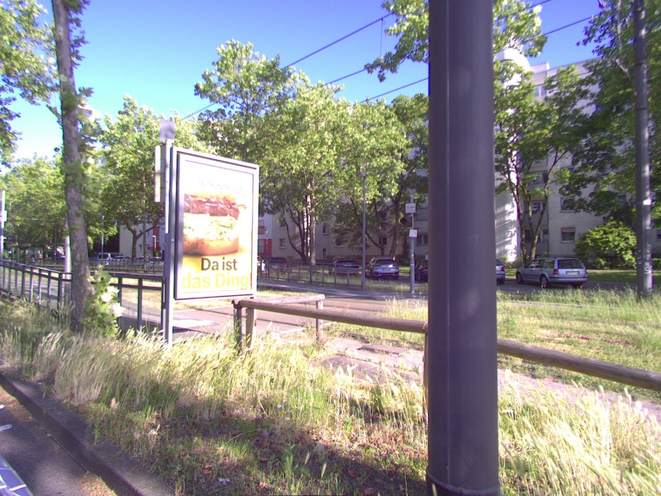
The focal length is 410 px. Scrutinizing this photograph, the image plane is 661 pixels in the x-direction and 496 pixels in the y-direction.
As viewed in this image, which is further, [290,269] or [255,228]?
[290,269]

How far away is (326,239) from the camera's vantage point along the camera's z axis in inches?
2119

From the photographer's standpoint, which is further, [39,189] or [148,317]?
[39,189]

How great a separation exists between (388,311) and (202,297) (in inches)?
243

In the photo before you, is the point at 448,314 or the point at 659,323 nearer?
the point at 659,323

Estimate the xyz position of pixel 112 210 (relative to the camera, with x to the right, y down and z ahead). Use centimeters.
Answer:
(-2808, -464, 5175)

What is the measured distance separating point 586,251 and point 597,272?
5.14 meters

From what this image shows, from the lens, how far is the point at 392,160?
27.9 meters

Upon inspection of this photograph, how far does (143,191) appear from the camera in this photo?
118ft

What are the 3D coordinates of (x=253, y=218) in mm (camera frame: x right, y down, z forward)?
(-1171, -428, 6180)

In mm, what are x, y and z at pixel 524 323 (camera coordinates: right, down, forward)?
(3744, 1426, 8152)

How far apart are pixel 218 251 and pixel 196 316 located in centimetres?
417

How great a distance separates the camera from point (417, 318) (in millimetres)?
8918

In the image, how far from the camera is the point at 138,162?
2761 cm

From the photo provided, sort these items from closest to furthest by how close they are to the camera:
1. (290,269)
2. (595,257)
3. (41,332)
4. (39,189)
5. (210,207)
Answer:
(210,207)
(41,332)
(290,269)
(595,257)
(39,189)

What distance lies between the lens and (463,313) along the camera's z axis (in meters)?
10.0

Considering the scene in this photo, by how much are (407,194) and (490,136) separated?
4006cm

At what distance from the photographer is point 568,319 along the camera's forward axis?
357 inches

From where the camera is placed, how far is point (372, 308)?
11.2 metres

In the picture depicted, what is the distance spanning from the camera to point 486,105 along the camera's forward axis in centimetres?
197

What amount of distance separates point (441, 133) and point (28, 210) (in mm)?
58057

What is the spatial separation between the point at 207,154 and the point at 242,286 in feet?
6.22

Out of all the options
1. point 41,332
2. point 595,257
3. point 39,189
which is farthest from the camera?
point 39,189
